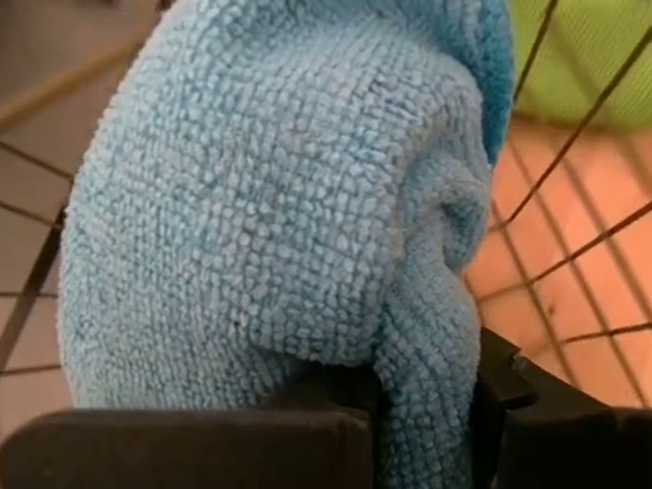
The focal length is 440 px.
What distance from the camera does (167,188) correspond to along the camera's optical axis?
0.250 ft

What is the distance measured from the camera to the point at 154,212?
0.254ft

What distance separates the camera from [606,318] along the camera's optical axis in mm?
169

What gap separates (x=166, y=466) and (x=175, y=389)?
4.7 cm

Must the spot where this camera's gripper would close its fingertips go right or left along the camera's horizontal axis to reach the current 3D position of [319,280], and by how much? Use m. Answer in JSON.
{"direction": "left", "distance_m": 0.022}

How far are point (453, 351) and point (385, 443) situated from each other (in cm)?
1.8

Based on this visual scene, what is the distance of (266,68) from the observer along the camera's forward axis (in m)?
0.073

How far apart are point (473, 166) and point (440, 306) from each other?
0.030m

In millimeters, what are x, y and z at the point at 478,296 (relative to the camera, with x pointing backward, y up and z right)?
(-188, -23, 67)

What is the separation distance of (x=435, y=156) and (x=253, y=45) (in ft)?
0.116

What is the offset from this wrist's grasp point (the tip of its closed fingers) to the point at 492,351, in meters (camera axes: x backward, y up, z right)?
(0.034, 0.002, 0.008)

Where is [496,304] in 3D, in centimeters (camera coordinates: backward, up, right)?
(-18.5, -2.6, 7.4)

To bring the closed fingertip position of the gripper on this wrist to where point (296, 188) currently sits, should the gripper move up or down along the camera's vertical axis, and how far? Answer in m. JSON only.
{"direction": "up", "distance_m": 0.029}

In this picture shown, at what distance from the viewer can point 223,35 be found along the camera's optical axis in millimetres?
73

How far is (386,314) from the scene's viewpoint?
0.070 m

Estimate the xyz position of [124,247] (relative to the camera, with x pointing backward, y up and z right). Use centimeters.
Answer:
(-8.0, -0.1, -3.5)

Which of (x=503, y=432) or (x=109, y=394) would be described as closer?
(x=503, y=432)

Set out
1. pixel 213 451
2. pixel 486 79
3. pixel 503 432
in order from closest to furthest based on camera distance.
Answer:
pixel 213 451 → pixel 503 432 → pixel 486 79

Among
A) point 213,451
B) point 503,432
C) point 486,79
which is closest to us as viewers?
point 213,451

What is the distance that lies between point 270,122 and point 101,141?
3.2cm

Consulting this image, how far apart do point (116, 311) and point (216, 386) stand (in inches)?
0.91

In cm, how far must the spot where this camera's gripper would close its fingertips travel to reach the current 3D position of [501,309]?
9.5

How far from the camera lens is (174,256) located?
0.250ft

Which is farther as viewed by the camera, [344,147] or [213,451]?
[344,147]

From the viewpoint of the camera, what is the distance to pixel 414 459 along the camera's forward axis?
6.8cm

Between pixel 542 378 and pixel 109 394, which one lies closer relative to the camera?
pixel 542 378

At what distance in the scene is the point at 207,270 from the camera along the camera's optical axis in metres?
0.074
